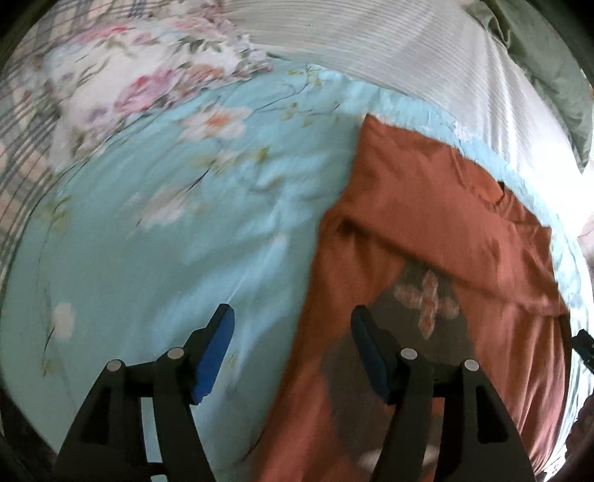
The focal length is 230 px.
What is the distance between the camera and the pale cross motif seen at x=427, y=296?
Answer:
6.3 inches
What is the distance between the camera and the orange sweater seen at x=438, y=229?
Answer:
7.7 inches
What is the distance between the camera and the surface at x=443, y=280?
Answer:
6.7 inches
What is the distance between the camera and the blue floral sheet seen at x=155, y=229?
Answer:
5.8 inches
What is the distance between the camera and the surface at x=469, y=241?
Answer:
7.7 inches
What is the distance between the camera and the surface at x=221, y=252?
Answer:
5.8 inches
